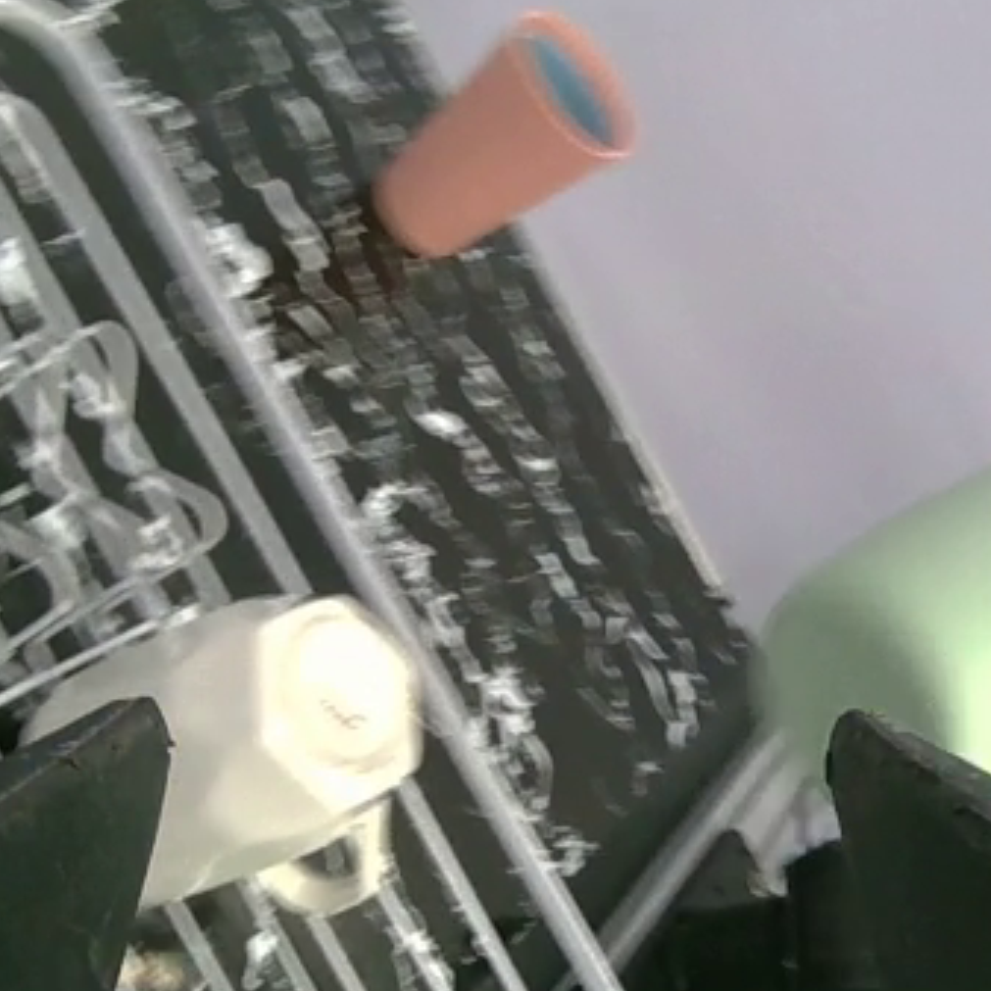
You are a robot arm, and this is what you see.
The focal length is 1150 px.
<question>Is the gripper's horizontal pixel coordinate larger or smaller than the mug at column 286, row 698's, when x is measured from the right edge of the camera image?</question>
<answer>Smaller</answer>
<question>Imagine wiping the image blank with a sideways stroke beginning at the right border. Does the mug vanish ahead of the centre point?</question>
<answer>No</answer>
